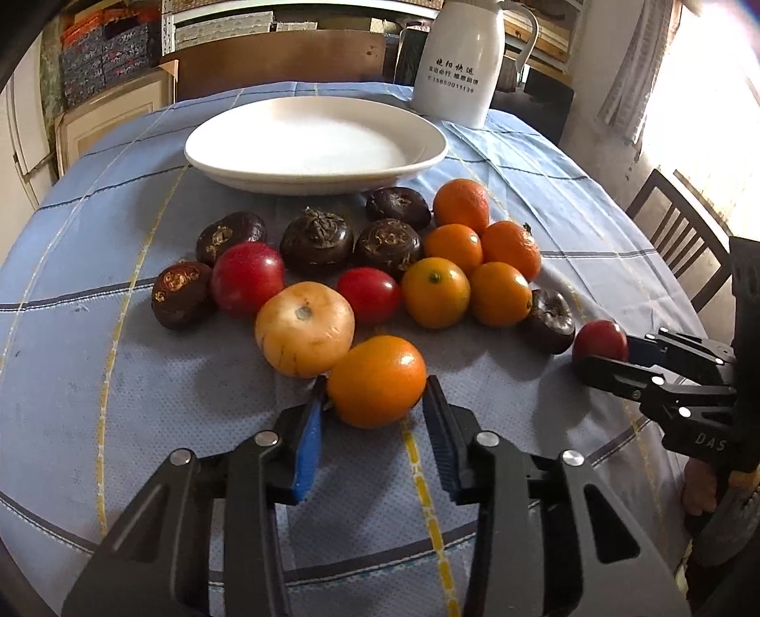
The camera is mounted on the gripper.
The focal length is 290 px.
Which way the small orange at pixel 375,384 moves to reach the red fruit at pixel 246,277, left or right in the image: left.
As the camera sees it, getting the white plate at pixel 294,144 to the small orange at pixel 375,384 takes a move of 8.5 cm to the right, 20.1 cm down and 16.1 cm back.
the on-screen vertical direction for getting the red fruit at pixel 246,277 to the small orange at pixel 375,384 is down
Along the camera's depth axis, the white plate at pixel 294,144 relative to the red fruit at pixel 246,277 is farther.
